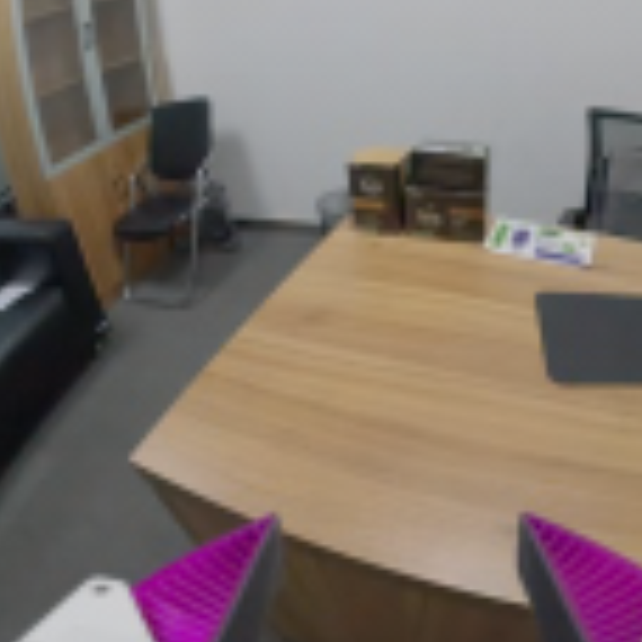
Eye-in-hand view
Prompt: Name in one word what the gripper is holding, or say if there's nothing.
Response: Nothing

Prompt: Can you see whether the tall cabinet at x=87, y=76 or the dark mat at x=622, y=346 is farther from the camera?
Response: the tall cabinet

Prompt: How far off is point x=577, y=126 from whoever took this picture? I need it in m.
Response: 1.68 m

Prompt: Find the distance between the desk at x=419, y=419 and the camera. I need it in m.
Response: 0.57 m

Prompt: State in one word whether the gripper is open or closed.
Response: Open

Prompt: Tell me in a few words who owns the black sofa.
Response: Can't tell from the photo

Prompt: How far away from the viewer does point x=363, y=244 sit? I need it in m.
Response: 0.93 m

